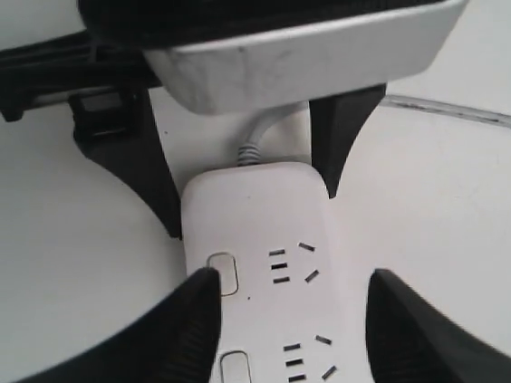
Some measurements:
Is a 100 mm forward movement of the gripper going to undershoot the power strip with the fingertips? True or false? false
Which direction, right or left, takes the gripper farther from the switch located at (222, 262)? right
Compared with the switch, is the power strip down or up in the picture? down
